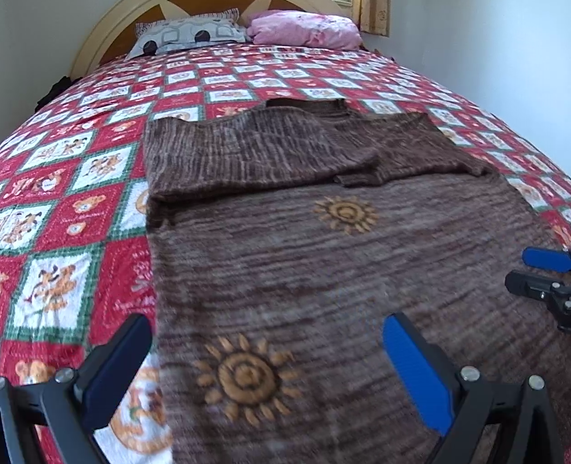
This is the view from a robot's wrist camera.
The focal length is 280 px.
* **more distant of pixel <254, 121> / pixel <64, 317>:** pixel <254, 121>
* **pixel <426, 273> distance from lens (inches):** 7.5
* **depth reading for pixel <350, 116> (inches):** 15.5
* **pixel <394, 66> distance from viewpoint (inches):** 38.3
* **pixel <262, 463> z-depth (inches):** 3.9
